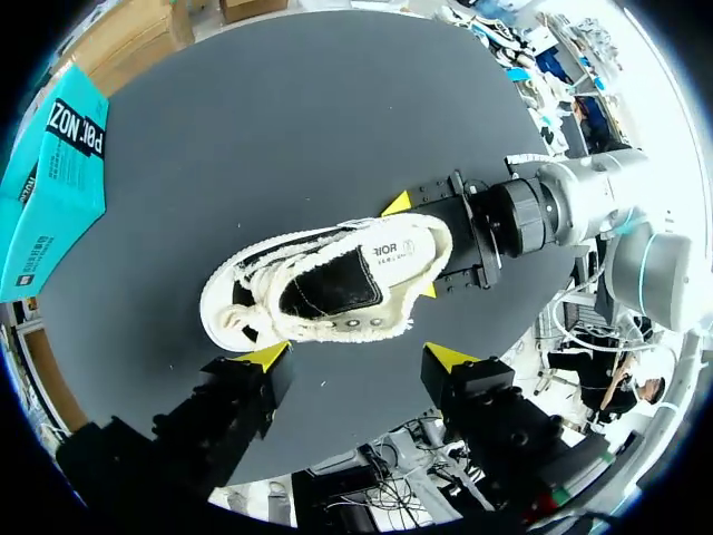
distance camera the point at column 505, row 90
No need to be exact. -> ~35 centimeters
what is distance of the point at column 449, row 247 to the camera
No need to be exact. -> ~24 centimeters
What's the range from the camera to the point at column 452, row 192? No need to be exact. -> ~24 centimeters
The point at column 449, row 247 and the point at column 431, row 370: distance? No need to be exact. -> ~17 centimeters
Tell me how far into the scene the point at column 159, row 308 sits, measured from the camera. No need to be exact. -> ~20 centimeters
